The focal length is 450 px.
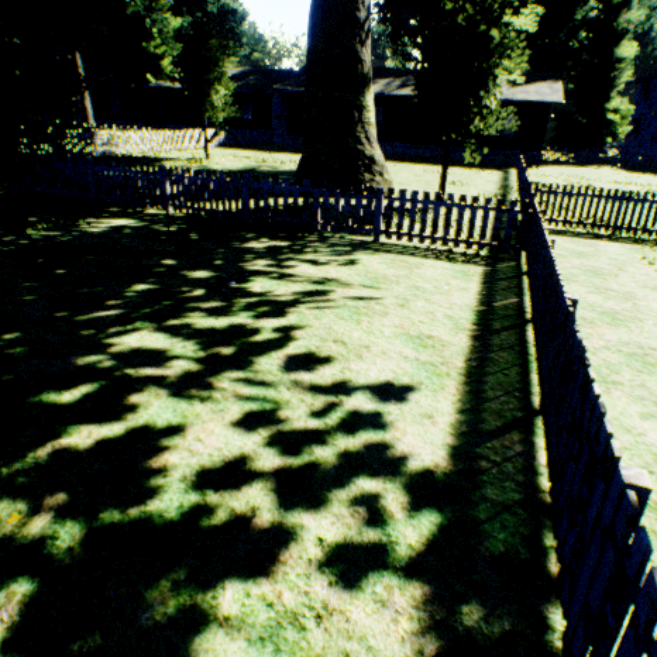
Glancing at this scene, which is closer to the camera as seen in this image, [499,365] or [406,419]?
[406,419]

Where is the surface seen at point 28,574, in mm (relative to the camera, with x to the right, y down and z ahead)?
(-1876, 1541, 3126)

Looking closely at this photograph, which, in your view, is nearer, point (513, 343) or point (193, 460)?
point (193, 460)

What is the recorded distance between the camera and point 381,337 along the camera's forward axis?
244 inches

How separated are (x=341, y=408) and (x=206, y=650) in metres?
2.39

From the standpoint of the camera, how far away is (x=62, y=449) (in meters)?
4.17

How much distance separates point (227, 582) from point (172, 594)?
33 cm

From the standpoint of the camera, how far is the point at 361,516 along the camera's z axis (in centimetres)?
350

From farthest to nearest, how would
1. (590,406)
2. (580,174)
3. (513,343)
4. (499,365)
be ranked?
1. (580,174)
2. (513,343)
3. (499,365)
4. (590,406)

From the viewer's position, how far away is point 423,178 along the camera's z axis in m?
22.8

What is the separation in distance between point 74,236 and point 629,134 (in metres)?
58.6

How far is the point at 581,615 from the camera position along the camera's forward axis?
2.43 m

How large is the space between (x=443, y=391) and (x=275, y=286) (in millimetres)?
3852

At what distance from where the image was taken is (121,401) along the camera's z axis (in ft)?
15.8

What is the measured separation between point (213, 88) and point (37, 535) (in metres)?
25.3

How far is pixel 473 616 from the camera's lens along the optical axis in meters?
2.82

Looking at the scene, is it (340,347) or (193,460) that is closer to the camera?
(193,460)

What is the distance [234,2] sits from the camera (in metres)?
51.8

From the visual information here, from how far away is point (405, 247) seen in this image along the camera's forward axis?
1043 cm

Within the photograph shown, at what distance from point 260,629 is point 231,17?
66.6 metres

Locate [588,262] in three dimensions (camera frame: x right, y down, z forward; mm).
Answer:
(5927, -1495, 9740)

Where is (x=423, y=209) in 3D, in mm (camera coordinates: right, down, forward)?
(2232, -2783, 10188)

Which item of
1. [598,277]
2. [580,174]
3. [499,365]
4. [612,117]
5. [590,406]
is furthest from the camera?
[612,117]
